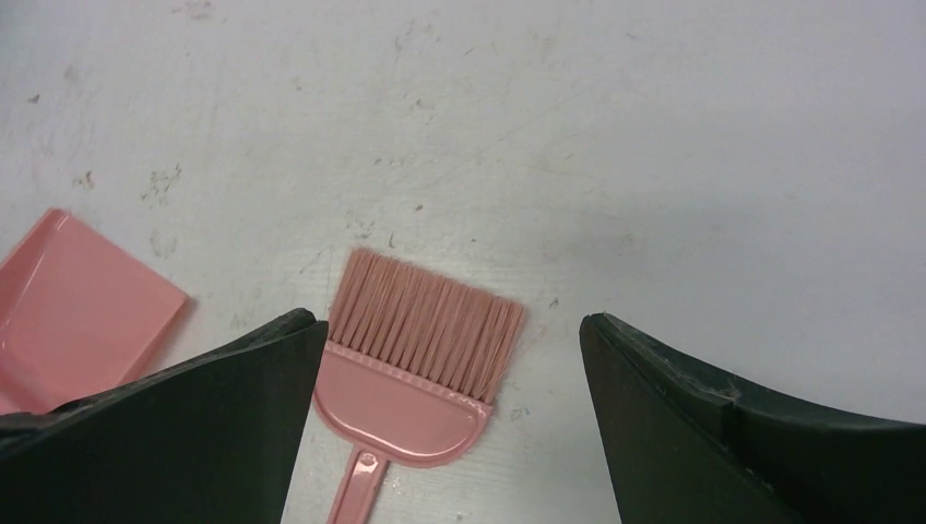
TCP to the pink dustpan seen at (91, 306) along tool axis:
11.6 centimeters
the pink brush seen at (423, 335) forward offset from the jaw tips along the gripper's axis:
7.5 centimeters
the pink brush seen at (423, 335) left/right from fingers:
2.0 centimeters left
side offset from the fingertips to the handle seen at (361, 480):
5.7 centimeters left
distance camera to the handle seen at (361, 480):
29.2 centimeters
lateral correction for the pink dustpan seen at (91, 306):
left
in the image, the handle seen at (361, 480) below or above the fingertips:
below
